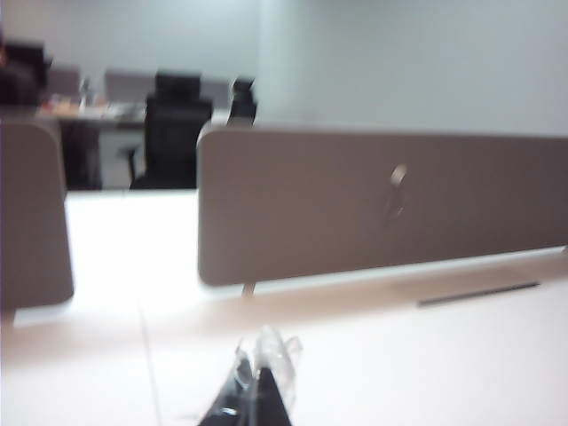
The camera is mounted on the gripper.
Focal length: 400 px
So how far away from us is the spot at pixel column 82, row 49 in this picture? It's about 361.0 centimetres away.
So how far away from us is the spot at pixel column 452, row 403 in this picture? It's about 57.4 centimetres away.
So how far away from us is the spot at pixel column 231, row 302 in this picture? It's about 76.7 centimetres away.
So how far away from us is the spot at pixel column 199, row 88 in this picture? It's about 277.3 centimetres away.
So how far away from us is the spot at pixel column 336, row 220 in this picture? It's about 80.1 centimetres away.
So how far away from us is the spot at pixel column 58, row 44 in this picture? It's about 354.3 centimetres away.
